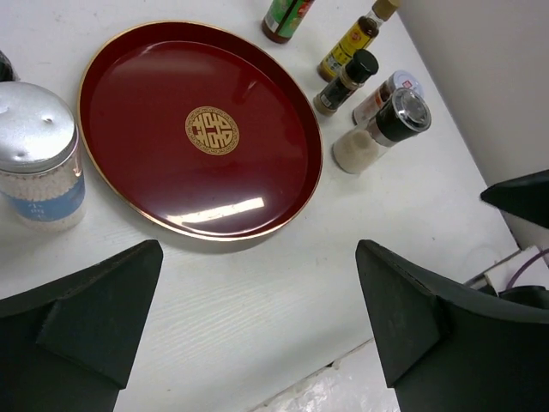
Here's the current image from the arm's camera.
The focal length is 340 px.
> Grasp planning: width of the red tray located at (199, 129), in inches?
Roughly 11.7 inches.
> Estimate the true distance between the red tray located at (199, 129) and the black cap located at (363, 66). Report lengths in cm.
Best guess: 22.9 centimetres.
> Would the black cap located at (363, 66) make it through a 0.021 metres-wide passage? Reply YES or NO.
NO
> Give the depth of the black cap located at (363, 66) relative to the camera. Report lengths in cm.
About 43.7 centimetres from the camera.
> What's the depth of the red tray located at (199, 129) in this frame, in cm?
Maybe 41.8 centimetres.
